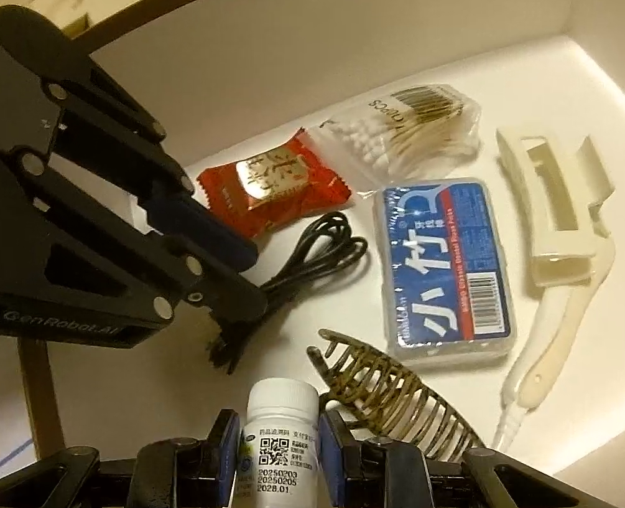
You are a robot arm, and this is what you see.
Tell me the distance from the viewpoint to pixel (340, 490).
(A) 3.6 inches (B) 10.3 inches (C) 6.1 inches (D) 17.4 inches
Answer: (A)
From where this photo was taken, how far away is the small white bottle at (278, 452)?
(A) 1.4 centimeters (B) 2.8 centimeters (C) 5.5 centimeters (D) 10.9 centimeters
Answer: (D)
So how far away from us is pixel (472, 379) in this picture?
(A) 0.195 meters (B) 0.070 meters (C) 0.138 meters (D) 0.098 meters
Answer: (A)
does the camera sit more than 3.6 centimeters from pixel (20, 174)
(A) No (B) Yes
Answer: (B)
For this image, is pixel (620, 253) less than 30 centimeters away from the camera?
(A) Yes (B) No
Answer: (A)
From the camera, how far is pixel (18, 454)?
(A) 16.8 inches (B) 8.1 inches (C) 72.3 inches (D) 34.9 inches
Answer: (B)
